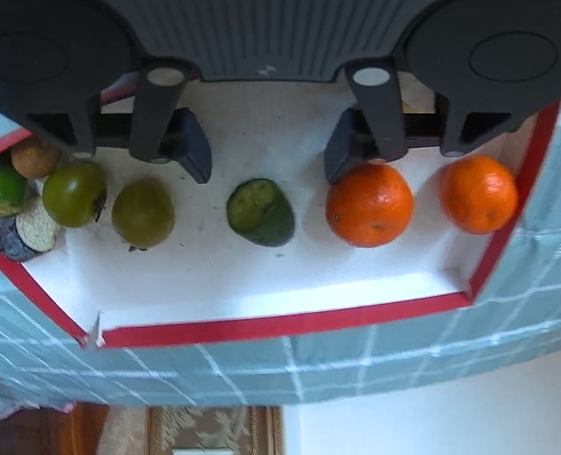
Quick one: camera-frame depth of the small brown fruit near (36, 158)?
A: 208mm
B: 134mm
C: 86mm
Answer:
B
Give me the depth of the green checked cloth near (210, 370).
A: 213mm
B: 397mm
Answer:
B
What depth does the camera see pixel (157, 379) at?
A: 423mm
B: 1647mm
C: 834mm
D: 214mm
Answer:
A
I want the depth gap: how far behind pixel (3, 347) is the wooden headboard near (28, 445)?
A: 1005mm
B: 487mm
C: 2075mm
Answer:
B
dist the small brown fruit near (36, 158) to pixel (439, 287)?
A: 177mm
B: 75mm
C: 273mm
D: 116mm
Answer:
C
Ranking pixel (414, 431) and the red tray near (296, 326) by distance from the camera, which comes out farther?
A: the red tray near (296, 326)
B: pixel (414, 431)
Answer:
B
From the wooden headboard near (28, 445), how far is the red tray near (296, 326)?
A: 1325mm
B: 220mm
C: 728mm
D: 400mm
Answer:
A
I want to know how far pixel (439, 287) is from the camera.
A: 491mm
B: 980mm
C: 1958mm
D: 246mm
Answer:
D
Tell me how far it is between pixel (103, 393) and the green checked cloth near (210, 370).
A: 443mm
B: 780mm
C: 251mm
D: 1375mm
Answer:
C
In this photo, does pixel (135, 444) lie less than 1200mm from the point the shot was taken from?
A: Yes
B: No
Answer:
A
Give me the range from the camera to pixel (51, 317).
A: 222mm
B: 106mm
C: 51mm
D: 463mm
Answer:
A
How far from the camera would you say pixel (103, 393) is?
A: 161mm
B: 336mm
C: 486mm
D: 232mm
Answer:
C
